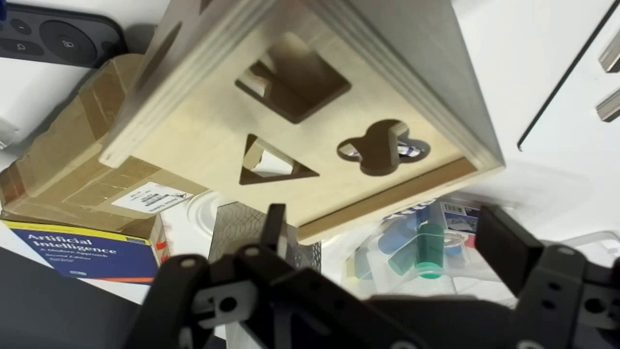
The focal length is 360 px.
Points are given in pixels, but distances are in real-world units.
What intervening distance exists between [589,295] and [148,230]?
0.487 m

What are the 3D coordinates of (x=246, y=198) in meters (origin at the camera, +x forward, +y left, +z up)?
(0.218, 0.040, -0.014)

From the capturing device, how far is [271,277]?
0.101 metres

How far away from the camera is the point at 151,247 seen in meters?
0.506

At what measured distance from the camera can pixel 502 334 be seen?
0.075 m

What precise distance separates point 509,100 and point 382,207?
186mm

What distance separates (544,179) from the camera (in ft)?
1.342

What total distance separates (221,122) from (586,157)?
390 mm

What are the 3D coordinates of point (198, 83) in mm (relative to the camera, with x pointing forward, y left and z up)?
(130, 42, 34)

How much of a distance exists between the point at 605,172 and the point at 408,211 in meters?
0.216

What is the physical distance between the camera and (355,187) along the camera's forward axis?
0.667 ft

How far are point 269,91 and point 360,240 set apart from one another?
0.453 metres

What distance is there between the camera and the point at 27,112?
1.150ft

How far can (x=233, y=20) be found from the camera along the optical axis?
0.111m

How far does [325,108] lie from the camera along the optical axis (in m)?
0.148

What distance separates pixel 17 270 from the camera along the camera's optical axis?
152.0cm

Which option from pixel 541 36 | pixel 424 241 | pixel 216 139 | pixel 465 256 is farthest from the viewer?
pixel 465 256

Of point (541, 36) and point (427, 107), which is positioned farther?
point (541, 36)

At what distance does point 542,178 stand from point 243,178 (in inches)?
14.37

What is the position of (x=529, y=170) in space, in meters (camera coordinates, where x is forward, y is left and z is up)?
(0.395, -0.241, 0.005)

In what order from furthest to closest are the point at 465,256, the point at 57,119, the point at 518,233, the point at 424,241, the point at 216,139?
1. the point at 465,256
2. the point at 424,241
3. the point at 57,119
4. the point at 216,139
5. the point at 518,233

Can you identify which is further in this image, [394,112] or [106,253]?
[106,253]

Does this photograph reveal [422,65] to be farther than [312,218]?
No
